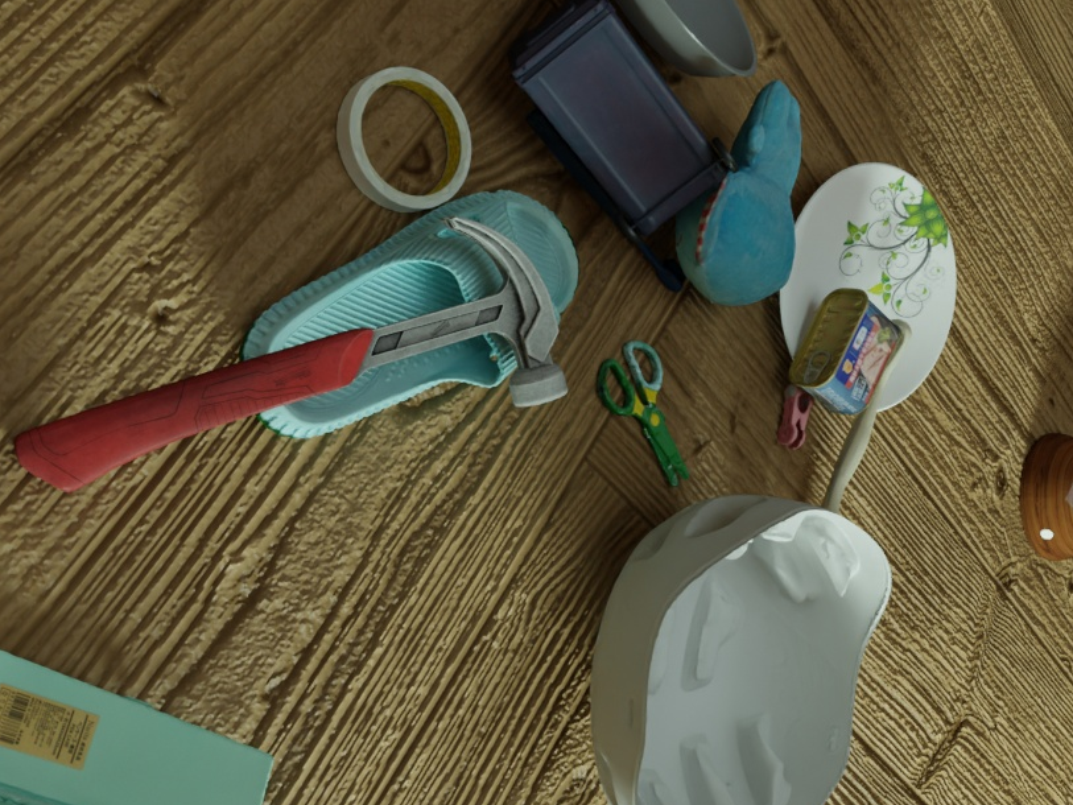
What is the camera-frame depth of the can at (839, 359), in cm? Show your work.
Edges: (870, 300), (815, 400)
Physical size across the line of sight ≈ 10.0 cm
Apparent size = √((870 - 815)² + (400 - 300)²) = 114 px
Focal length ≈ 1210 px
Depth = focal length × physical size / apparent size = 1210 × 10.0 / 114 = 106.1 cm
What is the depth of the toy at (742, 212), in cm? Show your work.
Edges: (766, 84), (752, 304)
Physical size across the line of sight ≈ 17.6 cm
Apparent size = √((766 - 752)² + (304 - 84)²) = 220 px
Depth = focal length × physical size / apparent size = 1210 × 17.6 / 220 = 96.8 cm
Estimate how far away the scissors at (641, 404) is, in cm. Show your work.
Edges: (635, 340), (671, 487)
Physical size across the line of sight ≈ 12.1 cm
Apparent size = √((671 - 635)² + (487 - 340)²) = 151 px
Depth = focal length × physical size / apparent size = 1210 × 12.1 / 151 = 97.0 cm
